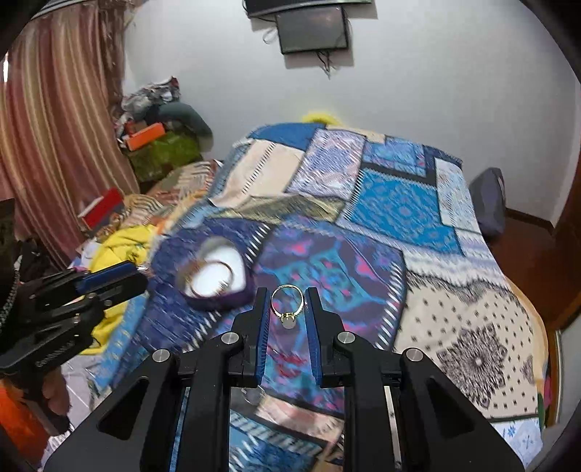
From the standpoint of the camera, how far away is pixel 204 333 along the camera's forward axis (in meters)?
0.244

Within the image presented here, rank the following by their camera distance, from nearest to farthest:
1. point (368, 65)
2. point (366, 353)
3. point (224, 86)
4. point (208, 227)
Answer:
point (366, 353)
point (208, 227)
point (368, 65)
point (224, 86)

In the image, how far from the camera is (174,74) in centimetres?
129.0

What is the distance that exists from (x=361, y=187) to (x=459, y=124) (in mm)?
1089

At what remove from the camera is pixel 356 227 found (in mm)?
387

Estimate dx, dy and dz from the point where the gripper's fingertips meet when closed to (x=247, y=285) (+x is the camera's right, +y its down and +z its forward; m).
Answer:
(-0.044, 0.018, 0.136)

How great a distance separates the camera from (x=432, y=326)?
7.99 inches

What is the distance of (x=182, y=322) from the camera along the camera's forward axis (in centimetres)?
25.9

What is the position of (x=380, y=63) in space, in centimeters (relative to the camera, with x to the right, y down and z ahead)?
(54.6, -99.5, 87.8)

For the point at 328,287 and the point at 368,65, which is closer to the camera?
the point at 328,287

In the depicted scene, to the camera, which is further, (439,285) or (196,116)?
(196,116)

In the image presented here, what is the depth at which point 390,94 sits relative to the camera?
989 millimetres

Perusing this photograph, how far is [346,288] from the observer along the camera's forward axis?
25.7cm

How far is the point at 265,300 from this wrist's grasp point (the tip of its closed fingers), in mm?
26

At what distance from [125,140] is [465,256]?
1.994 metres

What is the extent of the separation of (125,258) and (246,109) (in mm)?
1343

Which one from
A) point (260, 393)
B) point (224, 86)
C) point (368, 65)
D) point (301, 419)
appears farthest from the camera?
point (224, 86)

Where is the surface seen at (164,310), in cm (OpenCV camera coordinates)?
(-16.9, 10.0, 27.6)

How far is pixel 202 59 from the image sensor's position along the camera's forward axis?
3.807 ft

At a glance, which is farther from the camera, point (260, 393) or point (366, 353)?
point (260, 393)

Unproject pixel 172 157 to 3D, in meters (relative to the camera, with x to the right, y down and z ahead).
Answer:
(-0.821, -0.612, 1.433)

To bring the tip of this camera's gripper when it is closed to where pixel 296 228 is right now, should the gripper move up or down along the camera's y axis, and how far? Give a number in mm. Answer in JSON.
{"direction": "up", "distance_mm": 54}

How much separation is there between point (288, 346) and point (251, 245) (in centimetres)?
15.5

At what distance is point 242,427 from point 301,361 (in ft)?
0.327

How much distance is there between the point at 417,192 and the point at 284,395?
1.794 feet

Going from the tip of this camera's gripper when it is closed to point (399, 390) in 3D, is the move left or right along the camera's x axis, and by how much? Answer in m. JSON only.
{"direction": "right", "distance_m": 0.039}

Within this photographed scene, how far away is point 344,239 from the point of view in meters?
0.320
